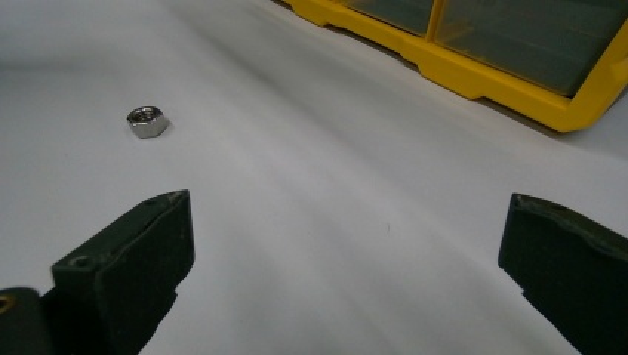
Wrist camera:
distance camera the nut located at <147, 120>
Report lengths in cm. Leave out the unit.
21.7
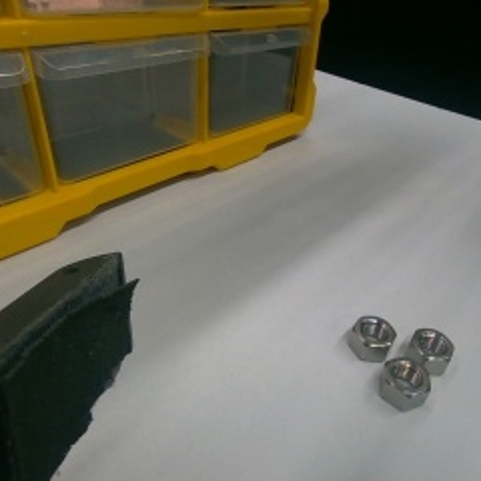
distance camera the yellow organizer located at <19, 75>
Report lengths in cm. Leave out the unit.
21.3
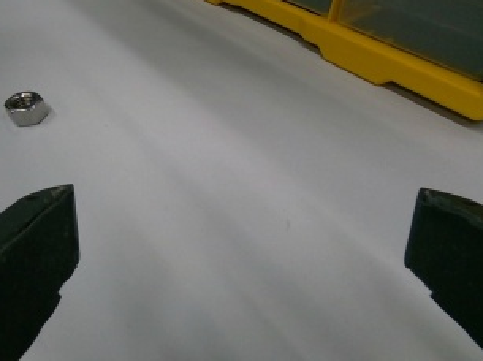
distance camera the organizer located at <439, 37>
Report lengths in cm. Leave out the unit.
22.1
